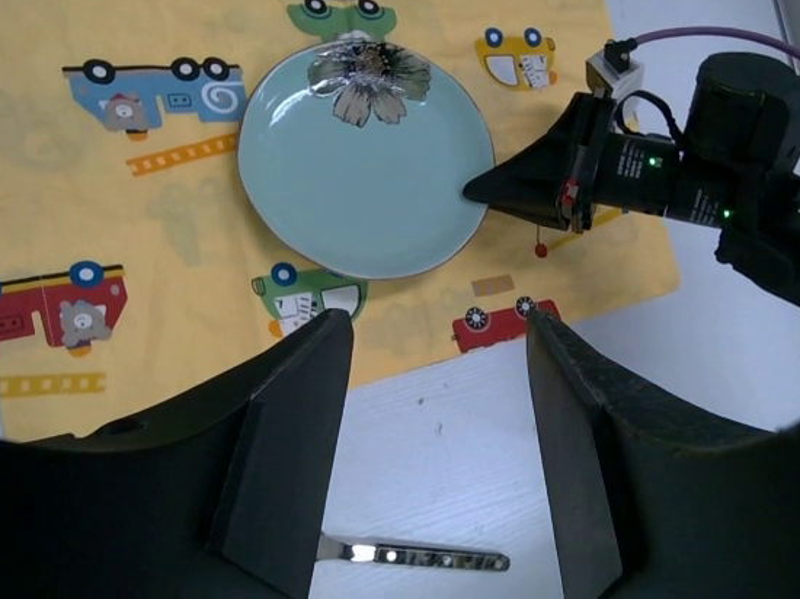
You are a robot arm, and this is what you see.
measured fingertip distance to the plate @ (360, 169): 32.4 centimetres
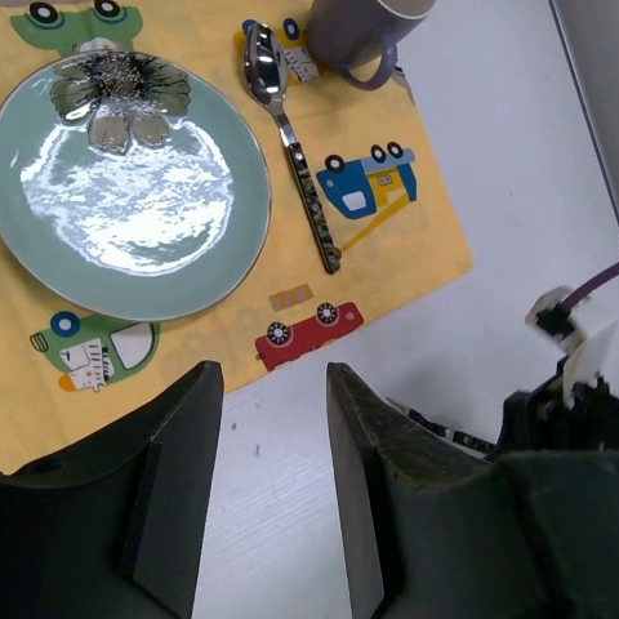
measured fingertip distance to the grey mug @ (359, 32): 35.6 centimetres
